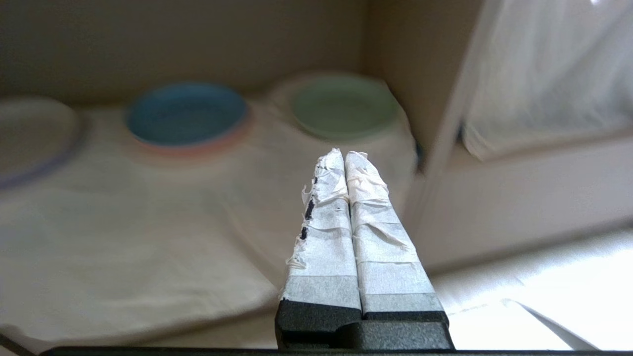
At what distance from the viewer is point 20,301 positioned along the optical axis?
0.42 metres

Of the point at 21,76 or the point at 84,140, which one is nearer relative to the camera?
the point at 84,140

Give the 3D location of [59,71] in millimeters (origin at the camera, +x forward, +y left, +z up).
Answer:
(615, 500, 211)

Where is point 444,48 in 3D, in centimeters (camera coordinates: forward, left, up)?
(48.0, -18.9, 19.8)

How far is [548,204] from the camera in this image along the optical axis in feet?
2.58

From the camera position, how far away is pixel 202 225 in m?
0.47

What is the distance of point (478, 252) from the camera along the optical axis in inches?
33.62

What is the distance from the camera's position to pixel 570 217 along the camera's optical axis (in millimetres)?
875

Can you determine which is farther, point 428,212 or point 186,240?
point 428,212

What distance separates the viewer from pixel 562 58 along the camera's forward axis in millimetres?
596

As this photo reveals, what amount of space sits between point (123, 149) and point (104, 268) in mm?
169

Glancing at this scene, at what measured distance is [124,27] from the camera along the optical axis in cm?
58.7

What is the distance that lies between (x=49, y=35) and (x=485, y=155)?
82.8 cm

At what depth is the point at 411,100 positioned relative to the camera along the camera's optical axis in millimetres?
594

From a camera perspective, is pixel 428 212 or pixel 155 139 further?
pixel 428 212

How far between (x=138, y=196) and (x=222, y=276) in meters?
0.18

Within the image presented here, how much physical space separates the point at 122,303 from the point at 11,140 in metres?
0.28

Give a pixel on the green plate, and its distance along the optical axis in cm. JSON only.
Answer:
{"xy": [343, 106], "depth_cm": 59.5}
